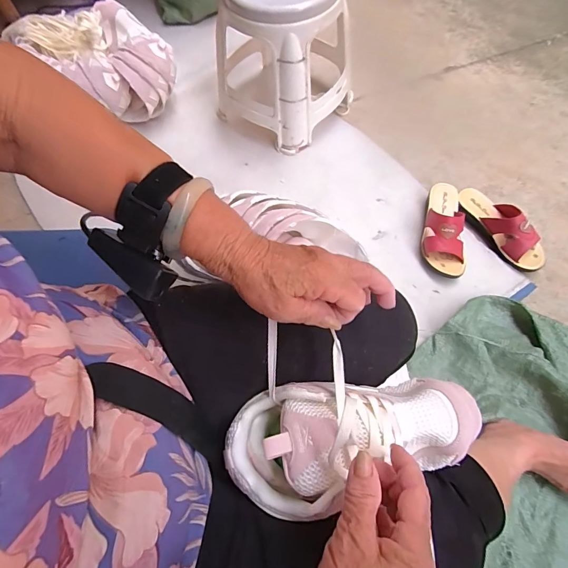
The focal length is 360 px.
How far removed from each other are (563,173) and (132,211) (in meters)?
1.019

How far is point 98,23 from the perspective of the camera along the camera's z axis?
0.907 metres

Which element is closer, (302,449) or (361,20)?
(302,449)

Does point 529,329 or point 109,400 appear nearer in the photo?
point 109,400

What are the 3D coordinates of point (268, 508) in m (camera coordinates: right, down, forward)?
(-0.013, 0.191, 0.307)

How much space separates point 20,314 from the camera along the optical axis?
6.86 inches

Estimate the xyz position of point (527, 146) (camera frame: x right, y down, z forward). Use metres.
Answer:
(0.615, -0.349, 0.917)

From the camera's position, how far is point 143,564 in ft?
0.718

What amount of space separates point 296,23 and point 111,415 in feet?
2.533

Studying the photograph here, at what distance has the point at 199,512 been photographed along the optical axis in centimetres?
28.7

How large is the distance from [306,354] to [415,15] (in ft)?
4.357

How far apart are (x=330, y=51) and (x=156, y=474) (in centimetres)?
106.8

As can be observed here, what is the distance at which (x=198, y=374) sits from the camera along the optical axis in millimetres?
368

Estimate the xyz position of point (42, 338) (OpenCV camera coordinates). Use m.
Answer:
(-0.120, 0.027, 0.181)

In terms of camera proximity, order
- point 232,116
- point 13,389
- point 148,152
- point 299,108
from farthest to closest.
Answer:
point 232,116 > point 299,108 > point 148,152 > point 13,389

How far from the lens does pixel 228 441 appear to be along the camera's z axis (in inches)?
12.49

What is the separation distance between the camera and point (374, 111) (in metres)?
1.002

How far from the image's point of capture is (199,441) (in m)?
0.313

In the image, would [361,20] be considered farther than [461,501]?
Yes

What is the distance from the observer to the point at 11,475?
0.146m

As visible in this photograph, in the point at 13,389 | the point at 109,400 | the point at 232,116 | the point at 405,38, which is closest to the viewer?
the point at 13,389

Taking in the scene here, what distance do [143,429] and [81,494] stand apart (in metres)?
0.054

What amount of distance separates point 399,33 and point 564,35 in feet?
1.581
